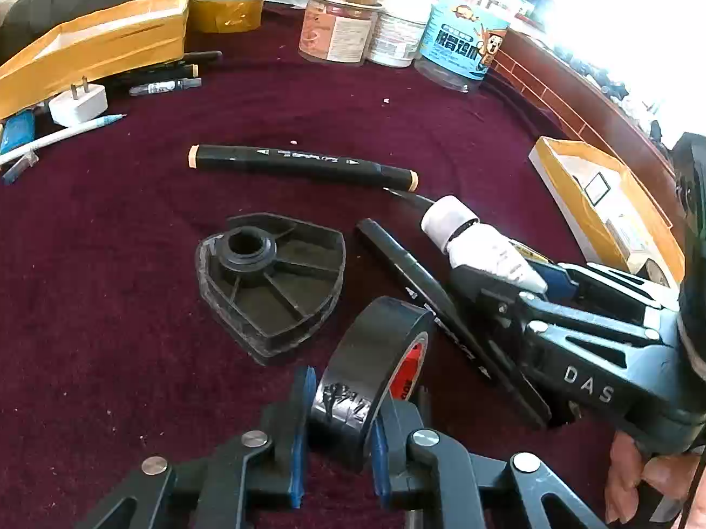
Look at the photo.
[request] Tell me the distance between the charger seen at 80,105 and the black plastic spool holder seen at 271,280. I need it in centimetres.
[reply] Estimated: 22.3 centimetres.
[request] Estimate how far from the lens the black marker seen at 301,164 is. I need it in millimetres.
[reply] Approximately 188 millimetres.
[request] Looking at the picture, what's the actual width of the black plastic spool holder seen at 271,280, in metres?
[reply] Best guess: 0.064 metres.
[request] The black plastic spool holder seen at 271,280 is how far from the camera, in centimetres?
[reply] Estimated at 13.2 centimetres.
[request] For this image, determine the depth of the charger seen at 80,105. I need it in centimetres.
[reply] 16.8 centimetres.
